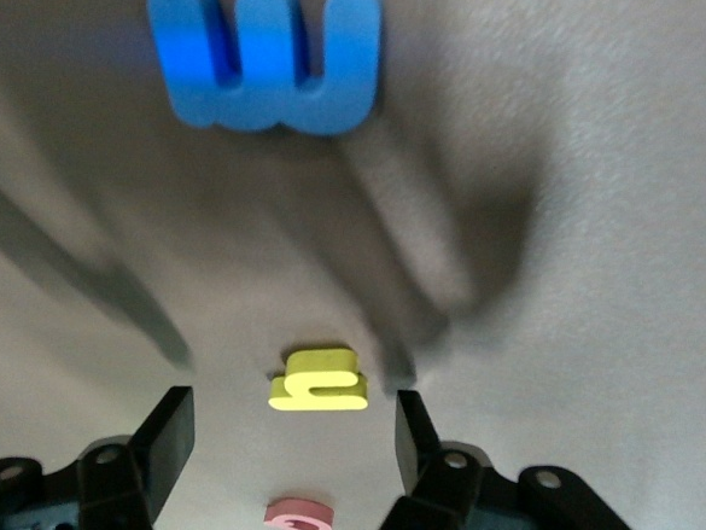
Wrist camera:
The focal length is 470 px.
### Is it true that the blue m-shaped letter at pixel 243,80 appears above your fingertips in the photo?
Yes.

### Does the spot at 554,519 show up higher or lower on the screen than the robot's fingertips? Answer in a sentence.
The spot at 554,519 is lower in the photo.

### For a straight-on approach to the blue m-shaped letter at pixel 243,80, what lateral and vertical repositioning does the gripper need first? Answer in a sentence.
To point right at the blue m-shaped letter at pixel 243,80, I need to shift 0.1 in to the left and 3.8 in up.

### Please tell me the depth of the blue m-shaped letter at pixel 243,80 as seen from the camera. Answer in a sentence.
The scene depth at the blue m-shaped letter at pixel 243,80 is 3.1 in.

